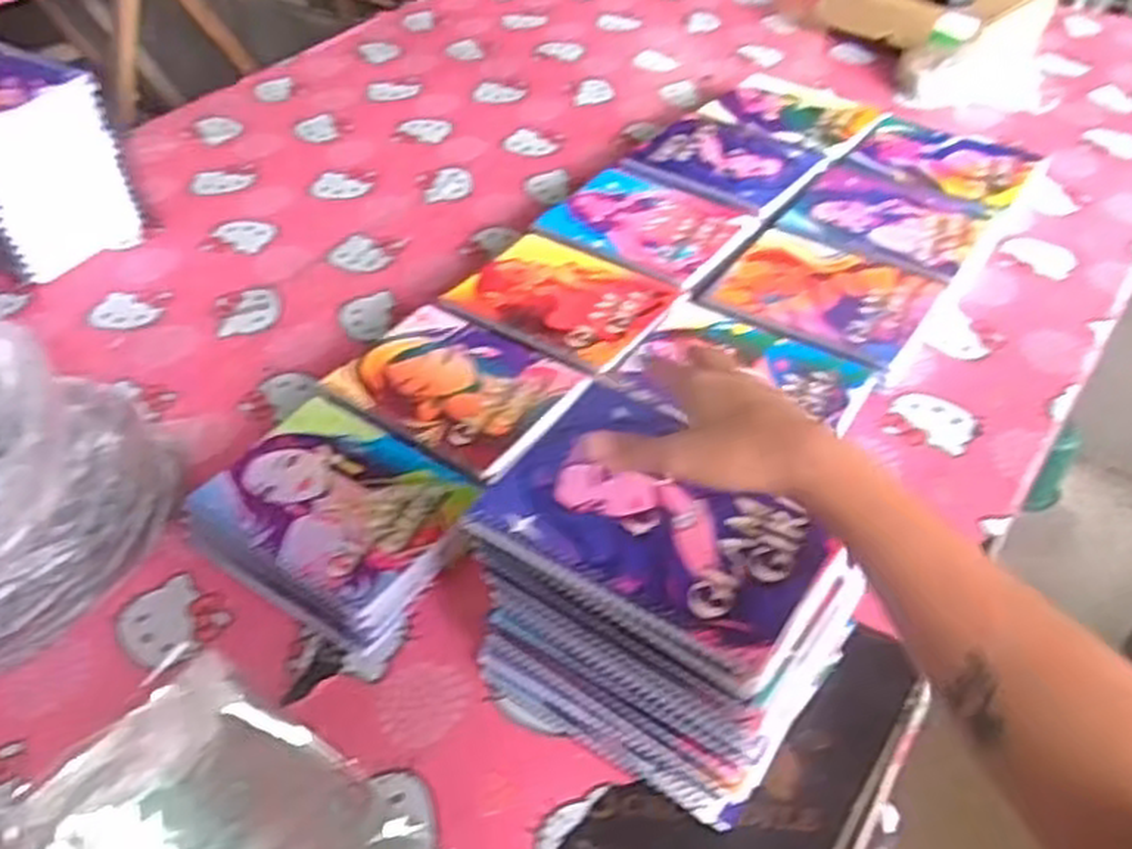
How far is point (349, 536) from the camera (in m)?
0.737
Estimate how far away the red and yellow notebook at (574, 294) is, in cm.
93.8
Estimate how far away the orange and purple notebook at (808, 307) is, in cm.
93.3
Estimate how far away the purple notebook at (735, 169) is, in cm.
113.0
